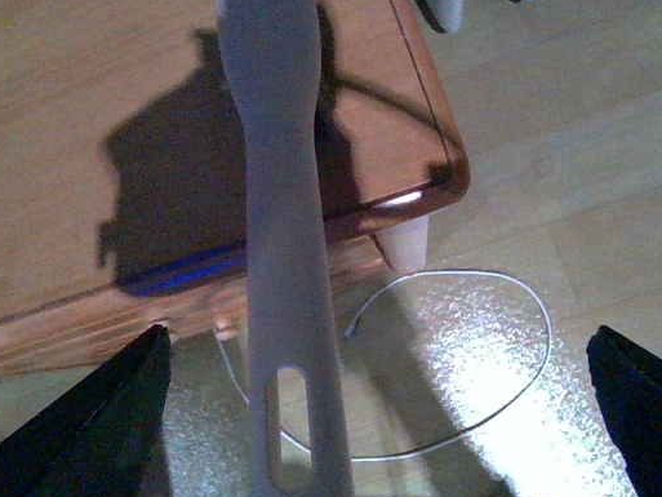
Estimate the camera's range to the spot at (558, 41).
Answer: 28.8 inches
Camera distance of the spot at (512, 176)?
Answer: 28.1 inches
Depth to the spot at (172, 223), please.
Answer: 9.4 inches
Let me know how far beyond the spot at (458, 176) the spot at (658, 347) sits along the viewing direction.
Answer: 16.8 inches
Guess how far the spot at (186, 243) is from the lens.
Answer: 9.3 inches
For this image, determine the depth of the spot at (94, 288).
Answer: 9.5 inches
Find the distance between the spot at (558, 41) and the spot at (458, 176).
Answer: 25.2 inches
